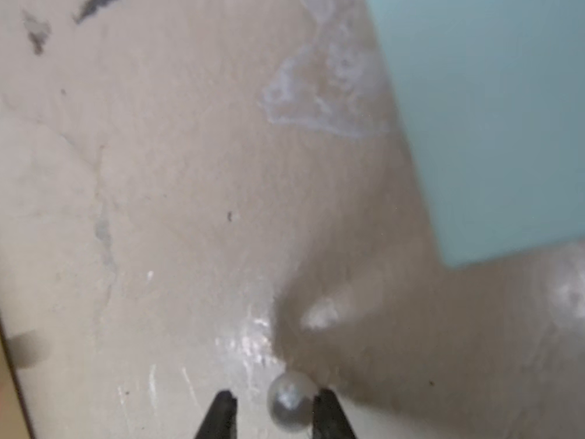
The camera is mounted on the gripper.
Comparing the surface at 202,436 and the surface at 139,209, the smaller distance from the camera belongs to the surface at 202,436.
Between the surface at 15,387 and the surface at 169,165, the one that lies farther from the camera is the surface at 15,387.
From the viewpoint of this photo, the surface at 213,355 is 11.7cm away.
The distance from the camera to the surface at 247,350 is 11.3cm.
